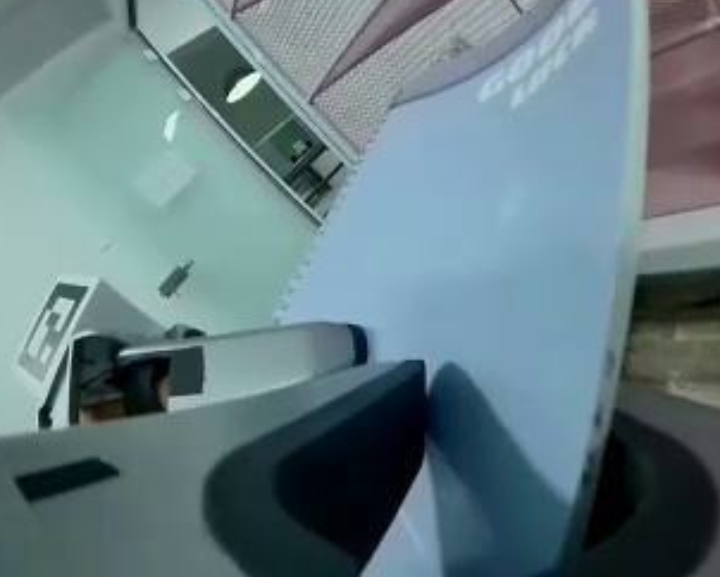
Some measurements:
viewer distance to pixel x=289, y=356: 5.5 in.
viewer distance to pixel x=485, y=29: 23.8 in.
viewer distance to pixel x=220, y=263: 78.3 in.
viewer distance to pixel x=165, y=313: 73.8 in.
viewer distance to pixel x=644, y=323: 32.1 in.
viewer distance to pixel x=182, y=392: 5.5 in.
